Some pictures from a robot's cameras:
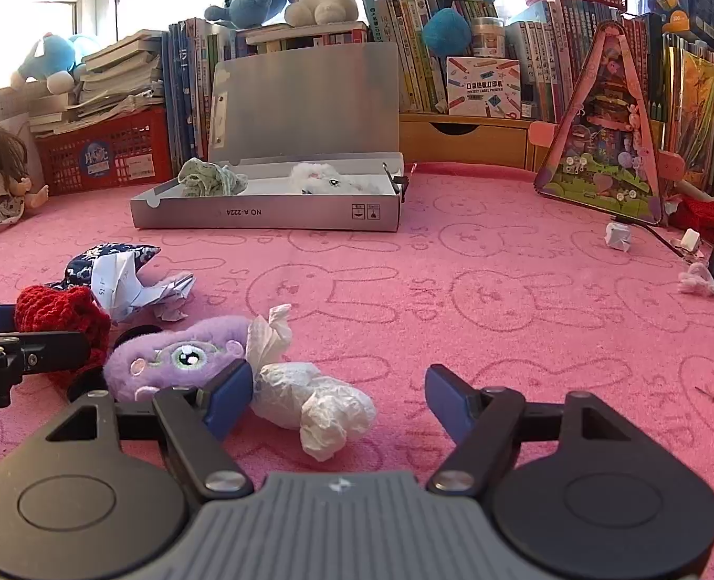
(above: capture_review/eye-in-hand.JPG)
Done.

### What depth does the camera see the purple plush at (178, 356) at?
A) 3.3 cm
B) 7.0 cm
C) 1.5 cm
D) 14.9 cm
D

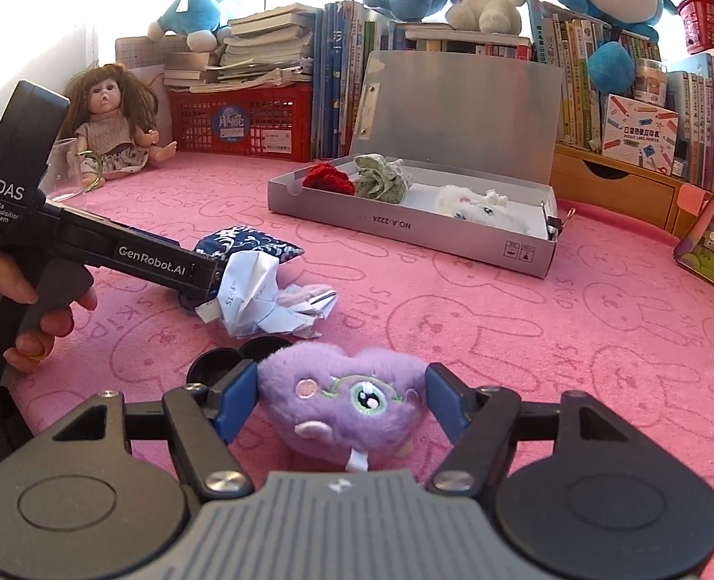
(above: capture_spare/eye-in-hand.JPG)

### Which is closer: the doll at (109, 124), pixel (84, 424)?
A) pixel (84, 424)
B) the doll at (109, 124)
A

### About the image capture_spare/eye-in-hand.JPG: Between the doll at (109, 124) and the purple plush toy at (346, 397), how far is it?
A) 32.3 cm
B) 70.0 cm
B

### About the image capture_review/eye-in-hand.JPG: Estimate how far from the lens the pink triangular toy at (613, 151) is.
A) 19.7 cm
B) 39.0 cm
B

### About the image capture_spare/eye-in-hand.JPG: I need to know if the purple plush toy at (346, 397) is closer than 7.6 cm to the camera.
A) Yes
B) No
B

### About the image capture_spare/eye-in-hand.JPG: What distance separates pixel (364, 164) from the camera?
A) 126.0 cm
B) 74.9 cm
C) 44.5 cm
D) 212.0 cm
C

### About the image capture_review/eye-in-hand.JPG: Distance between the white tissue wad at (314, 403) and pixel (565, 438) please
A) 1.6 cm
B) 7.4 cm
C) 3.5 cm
B

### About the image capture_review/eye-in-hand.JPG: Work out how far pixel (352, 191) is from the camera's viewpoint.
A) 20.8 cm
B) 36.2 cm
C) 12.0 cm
B

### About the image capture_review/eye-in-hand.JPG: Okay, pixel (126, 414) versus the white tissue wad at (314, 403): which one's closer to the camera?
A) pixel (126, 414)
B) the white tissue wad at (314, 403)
A

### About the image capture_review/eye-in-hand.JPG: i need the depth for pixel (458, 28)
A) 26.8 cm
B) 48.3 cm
B

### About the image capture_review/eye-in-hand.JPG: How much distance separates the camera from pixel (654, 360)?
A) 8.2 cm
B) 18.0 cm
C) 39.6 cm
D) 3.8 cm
B

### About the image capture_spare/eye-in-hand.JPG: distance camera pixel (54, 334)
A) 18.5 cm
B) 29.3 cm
A

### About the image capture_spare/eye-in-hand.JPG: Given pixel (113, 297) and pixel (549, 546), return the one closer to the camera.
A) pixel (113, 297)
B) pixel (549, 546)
B

